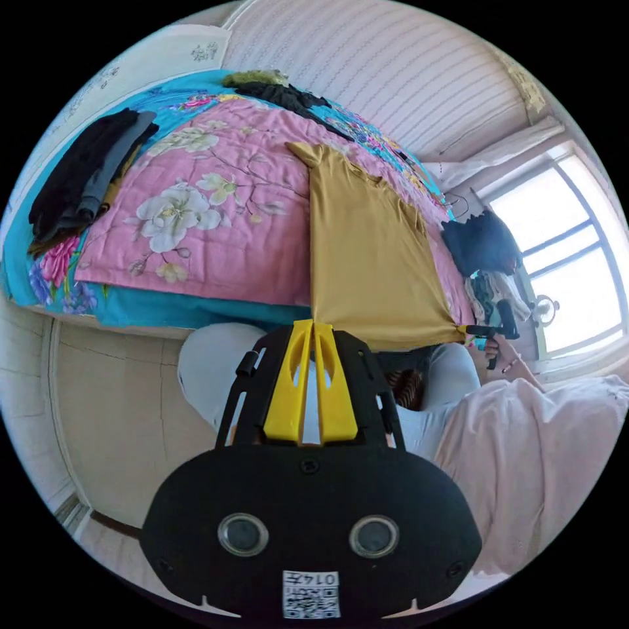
Input: i need the depth for the point at 439,187
Answer in m. A rough figure will do. Answer in JSON.
Output: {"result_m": 1.73}
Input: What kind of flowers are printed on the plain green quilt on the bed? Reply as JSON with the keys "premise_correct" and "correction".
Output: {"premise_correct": false, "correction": "The quilt is not plain green; it is pink with large white flowers printed on it."}
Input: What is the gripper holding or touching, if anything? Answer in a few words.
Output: The edge of a garment
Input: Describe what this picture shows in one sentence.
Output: A person sits beside a bed with a pink floral quilt, using hand-held grippers on a gold-coloured top, with other clothes lying around and a bright window on the right.
